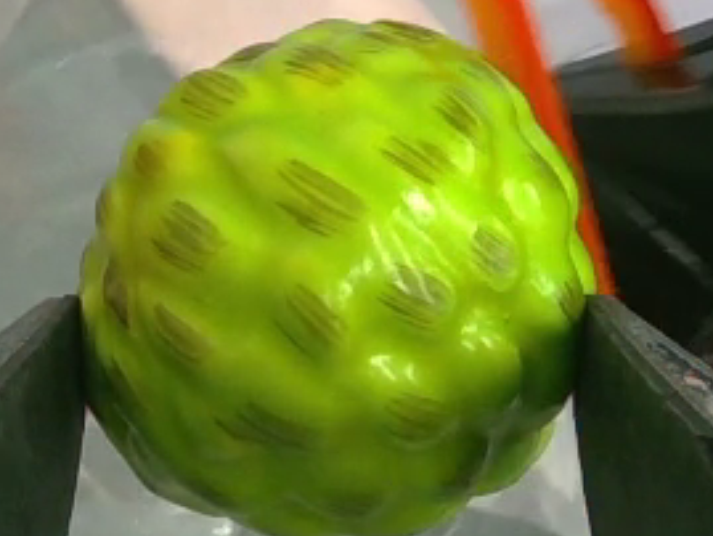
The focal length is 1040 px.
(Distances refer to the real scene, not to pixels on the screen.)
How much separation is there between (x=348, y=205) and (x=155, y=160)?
26mm

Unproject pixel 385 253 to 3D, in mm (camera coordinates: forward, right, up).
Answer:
(119, 3, 2)

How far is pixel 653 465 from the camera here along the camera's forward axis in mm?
103

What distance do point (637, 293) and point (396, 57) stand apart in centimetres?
10.4

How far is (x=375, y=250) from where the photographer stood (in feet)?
0.389

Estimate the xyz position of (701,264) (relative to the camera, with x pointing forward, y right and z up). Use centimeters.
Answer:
(20.6, 6.8, 0.1)

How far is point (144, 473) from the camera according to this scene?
0.445 ft

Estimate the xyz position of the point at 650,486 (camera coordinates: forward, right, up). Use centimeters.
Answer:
(10.3, 2.9, -2.1)

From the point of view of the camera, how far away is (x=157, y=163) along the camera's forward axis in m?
0.127

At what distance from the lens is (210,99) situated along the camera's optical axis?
0.130m

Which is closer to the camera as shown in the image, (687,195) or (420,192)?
(420,192)

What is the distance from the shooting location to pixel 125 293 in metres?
0.127

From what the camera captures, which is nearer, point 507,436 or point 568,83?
point 507,436

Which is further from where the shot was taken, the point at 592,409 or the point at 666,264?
the point at 666,264

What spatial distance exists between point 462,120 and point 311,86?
0.064 feet

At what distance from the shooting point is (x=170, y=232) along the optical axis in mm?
123

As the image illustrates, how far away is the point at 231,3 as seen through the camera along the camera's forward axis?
562 mm

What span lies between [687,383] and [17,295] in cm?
35.4

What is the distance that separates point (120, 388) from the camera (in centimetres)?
13.0

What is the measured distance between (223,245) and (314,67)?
0.028 meters

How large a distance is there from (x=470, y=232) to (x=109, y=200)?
47 millimetres
